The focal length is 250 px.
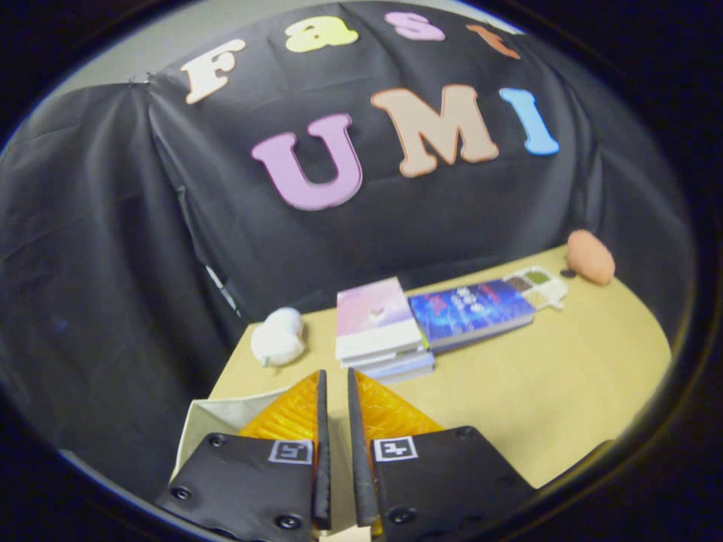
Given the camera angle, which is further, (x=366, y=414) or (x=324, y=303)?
(x=324, y=303)

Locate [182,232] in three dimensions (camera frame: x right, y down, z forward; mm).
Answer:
(-601, -158, 671)

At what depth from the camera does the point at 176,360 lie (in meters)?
0.537

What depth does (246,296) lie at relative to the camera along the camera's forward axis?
85.8 cm

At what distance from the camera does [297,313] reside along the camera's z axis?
0.637m

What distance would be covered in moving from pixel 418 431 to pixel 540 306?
0.585m

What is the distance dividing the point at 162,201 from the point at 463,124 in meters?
0.996

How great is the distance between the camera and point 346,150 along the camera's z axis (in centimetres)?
63.9

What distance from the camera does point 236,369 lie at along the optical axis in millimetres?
560

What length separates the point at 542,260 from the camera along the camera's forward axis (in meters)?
0.676

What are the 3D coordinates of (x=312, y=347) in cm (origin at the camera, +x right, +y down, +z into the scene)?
(-12.0, 22.1, 58.6)

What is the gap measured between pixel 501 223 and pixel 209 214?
0.991 metres

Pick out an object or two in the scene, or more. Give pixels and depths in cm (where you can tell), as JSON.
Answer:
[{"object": "orange plush", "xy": [590, 257]}, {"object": "tray", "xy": [538, 286], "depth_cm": 54.9}, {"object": "white plush", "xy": [278, 337], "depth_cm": 51.7}, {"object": "blue book", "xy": [470, 311], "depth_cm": 49.3}, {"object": "tan bench", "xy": [526, 384], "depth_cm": 33.3}, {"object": "pale box", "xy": [218, 421], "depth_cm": 28.5}]

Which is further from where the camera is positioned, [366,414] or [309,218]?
[309,218]

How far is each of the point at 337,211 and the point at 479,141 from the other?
53.1cm

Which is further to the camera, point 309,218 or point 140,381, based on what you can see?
point 309,218

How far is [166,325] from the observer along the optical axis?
1.803 feet

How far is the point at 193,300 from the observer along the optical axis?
2.213 feet
